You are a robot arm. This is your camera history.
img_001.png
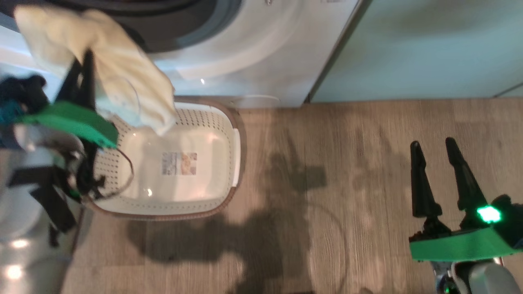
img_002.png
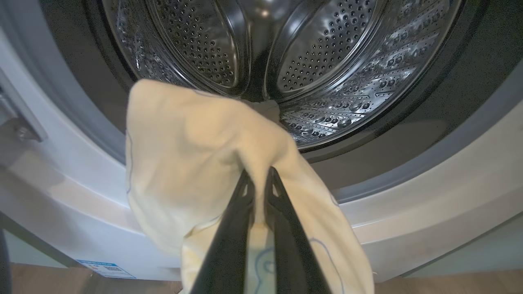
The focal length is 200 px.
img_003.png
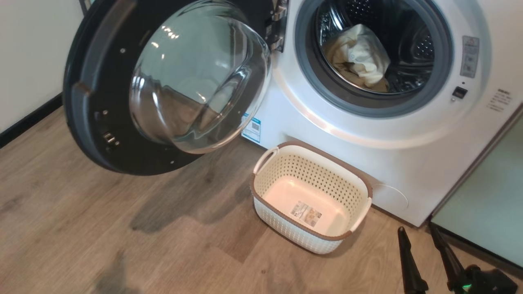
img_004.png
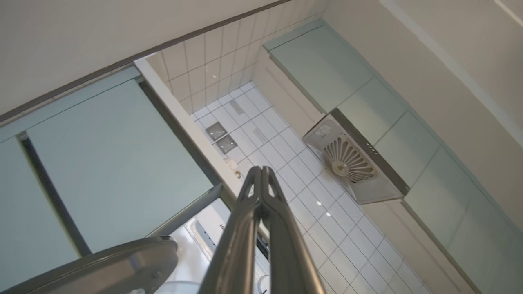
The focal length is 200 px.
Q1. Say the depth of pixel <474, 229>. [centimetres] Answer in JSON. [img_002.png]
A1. {"estimate_cm": 24.1}

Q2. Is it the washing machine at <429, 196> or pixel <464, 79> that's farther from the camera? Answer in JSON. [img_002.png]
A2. {"estimate": "washing machine at <429, 196>"}

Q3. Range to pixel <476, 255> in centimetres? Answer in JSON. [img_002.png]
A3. {"estimate_cm": 34.9}

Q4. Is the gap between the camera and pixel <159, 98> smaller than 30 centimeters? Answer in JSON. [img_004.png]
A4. {"estimate": false}

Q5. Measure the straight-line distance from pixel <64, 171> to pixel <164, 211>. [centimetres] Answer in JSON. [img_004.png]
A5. {"estimate_cm": 30.4}

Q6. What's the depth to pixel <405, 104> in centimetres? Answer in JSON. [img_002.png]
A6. {"estimate_cm": 19.9}

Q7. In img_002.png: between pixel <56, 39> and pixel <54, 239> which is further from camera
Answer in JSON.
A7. {"estimate": "pixel <54, 239>"}

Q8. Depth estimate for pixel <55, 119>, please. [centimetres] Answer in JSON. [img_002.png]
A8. {"estimate_cm": 13.1}

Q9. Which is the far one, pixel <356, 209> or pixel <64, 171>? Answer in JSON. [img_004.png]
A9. {"estimate": "pixel <356, 209>"}

